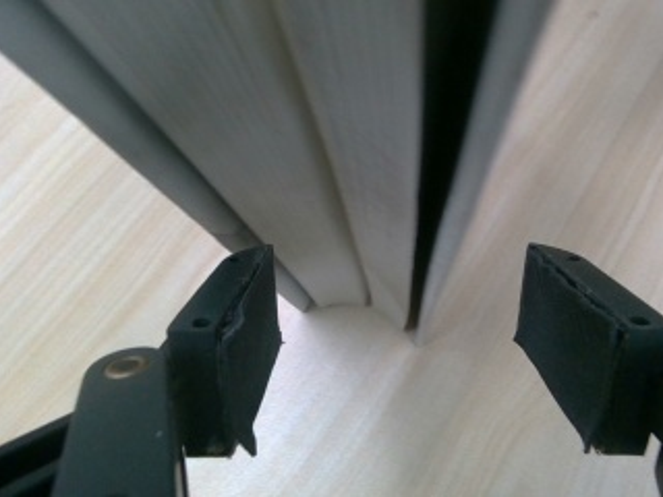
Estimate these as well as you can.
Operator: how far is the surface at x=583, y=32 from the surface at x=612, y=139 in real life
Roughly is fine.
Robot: ~0.07 m
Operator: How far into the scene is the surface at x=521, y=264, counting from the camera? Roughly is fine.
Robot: 0.20 m.
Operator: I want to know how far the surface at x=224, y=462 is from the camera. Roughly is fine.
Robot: The surface at x=224, y=462 sits about 0.20 m away.
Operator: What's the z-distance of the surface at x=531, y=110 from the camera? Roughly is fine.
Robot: Its depth is about 0.22 m.
